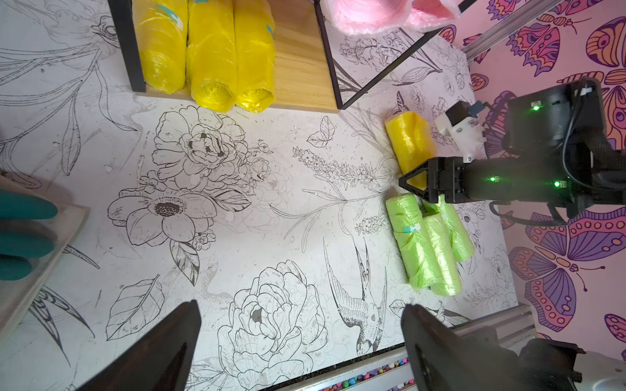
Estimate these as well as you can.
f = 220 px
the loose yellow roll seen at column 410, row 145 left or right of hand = right
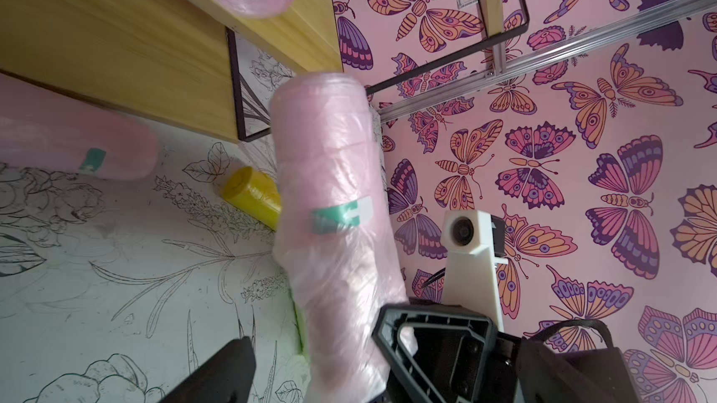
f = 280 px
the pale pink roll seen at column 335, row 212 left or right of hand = left
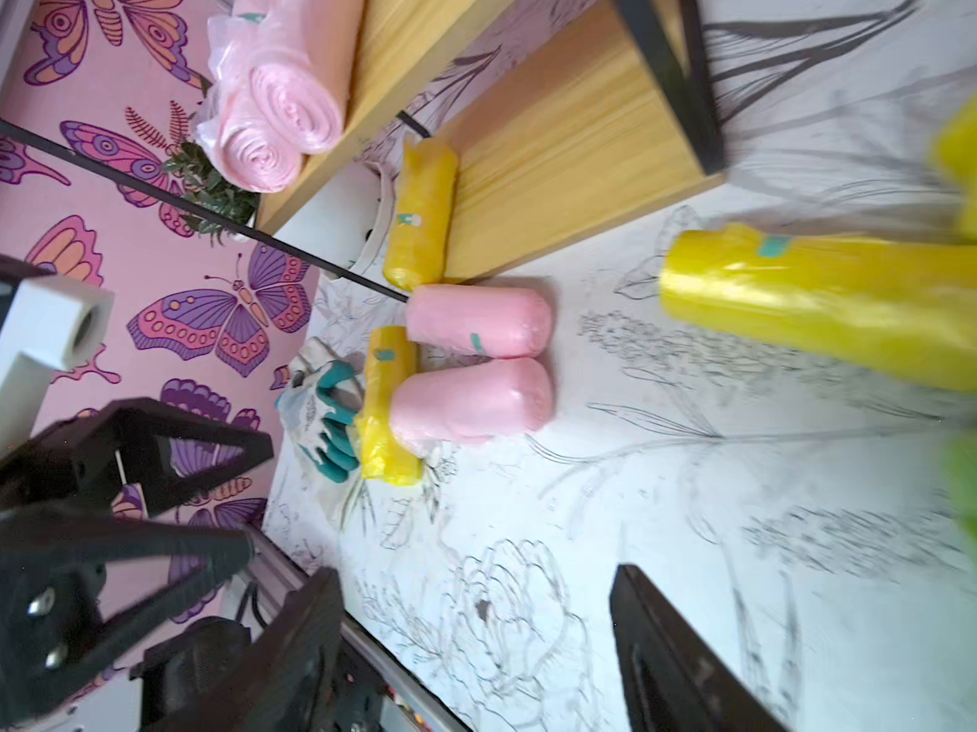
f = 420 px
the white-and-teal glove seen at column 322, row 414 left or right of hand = left
